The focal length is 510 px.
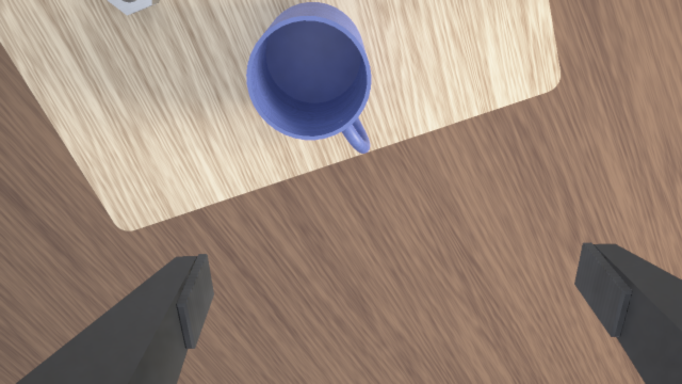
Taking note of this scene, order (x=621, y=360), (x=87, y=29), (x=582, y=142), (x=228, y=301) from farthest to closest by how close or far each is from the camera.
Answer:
(x=621, y=360), (x=228, y=301), (x=582, y=142), (x=87, y=29)

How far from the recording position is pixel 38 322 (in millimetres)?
565

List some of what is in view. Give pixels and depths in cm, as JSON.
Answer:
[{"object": "mug", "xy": [311, 75], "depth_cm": 44.6}]

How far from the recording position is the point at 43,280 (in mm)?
541

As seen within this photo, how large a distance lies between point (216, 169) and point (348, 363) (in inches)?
10.95

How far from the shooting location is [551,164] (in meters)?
0.491

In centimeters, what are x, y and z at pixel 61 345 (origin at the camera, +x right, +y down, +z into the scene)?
(-31.7, 17.3, 57.9)

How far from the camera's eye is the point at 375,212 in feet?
1.676

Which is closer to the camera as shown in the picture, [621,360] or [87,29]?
[87,29]

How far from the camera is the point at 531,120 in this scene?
0.471 m

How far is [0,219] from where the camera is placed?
1.669 feet

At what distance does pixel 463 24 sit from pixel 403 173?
0.474 ft

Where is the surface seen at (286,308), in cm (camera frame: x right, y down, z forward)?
(-6.0, 12.8, 56.1)

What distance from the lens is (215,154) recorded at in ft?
1.577

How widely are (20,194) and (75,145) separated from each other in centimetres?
8.2

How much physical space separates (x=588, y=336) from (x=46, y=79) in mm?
617

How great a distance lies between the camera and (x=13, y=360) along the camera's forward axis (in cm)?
58.8

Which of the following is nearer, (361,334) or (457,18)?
(457,18)
